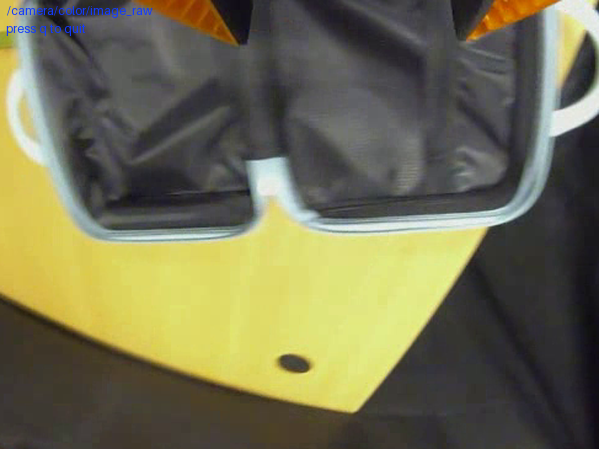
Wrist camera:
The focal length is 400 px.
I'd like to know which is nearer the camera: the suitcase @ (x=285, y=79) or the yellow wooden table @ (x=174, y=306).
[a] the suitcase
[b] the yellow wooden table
a
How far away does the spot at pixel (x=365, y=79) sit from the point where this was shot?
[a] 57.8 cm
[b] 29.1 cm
b
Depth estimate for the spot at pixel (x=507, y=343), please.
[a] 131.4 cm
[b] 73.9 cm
b
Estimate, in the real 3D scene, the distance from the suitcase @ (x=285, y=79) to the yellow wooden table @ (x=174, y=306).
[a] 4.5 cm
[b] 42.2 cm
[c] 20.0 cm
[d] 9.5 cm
b
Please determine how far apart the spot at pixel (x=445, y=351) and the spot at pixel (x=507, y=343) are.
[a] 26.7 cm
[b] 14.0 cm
b
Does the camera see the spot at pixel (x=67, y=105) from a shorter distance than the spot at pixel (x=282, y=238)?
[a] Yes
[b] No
a
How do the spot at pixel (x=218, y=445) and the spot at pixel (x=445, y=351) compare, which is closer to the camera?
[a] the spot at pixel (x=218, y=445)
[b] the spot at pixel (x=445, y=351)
a
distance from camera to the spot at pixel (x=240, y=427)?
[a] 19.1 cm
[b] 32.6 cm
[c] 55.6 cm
c
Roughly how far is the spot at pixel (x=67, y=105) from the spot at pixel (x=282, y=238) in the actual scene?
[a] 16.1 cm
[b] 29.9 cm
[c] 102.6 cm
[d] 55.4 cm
b
